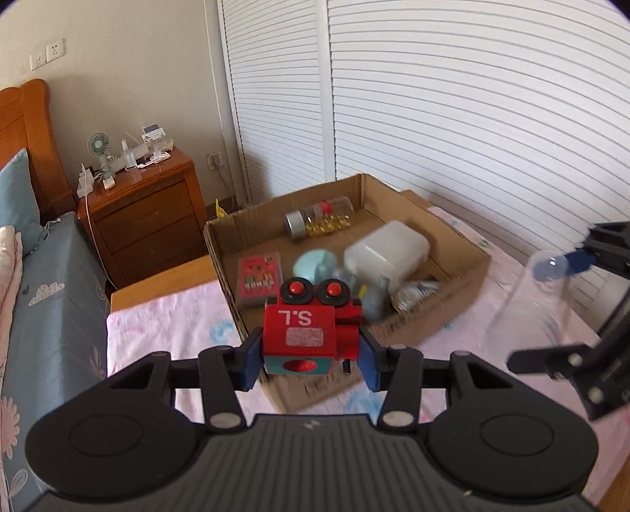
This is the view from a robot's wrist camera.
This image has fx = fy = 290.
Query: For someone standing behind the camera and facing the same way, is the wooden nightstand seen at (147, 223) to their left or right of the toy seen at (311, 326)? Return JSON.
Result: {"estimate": "left"}
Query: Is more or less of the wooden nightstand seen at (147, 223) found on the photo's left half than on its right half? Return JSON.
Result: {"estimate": "more"}
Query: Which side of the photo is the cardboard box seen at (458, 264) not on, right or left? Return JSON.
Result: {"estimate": "left"}
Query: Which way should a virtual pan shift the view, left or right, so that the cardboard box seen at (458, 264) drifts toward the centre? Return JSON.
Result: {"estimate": "right"}
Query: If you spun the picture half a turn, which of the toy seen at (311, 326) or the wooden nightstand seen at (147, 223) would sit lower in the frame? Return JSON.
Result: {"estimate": "the wooden nightstand"}
